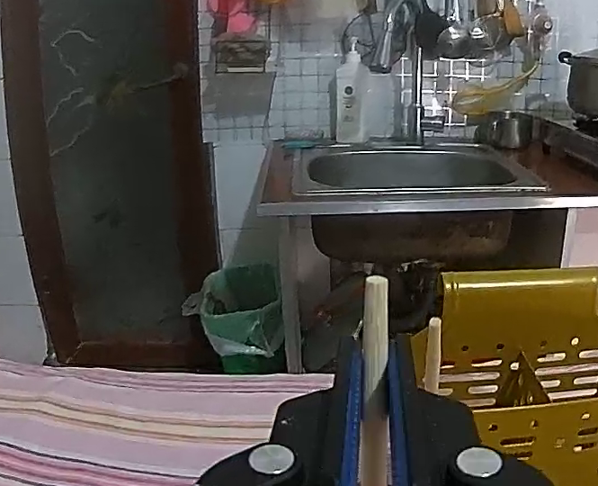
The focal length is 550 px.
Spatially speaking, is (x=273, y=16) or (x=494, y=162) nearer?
(x=494, y=162)

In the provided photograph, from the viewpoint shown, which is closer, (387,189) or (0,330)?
(387,189)

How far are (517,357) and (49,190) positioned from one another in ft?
5.31

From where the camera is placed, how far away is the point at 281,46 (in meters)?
1.46

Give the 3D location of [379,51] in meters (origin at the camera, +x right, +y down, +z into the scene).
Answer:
(0.194, -0.480, 1.330)

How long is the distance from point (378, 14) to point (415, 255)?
2.063 ft

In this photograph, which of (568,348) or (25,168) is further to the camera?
(25,168)

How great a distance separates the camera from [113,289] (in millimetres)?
1762

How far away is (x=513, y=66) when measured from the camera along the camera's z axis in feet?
4.73

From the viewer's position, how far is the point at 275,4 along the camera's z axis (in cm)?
138.3

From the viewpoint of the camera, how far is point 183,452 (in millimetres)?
403

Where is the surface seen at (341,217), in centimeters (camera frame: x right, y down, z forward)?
(8.5, -5.2, 112.3)

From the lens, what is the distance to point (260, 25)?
1424mm

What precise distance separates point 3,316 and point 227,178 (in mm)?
976

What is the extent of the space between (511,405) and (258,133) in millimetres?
1302

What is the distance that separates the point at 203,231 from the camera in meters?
1.66

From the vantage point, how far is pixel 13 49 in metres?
1.46
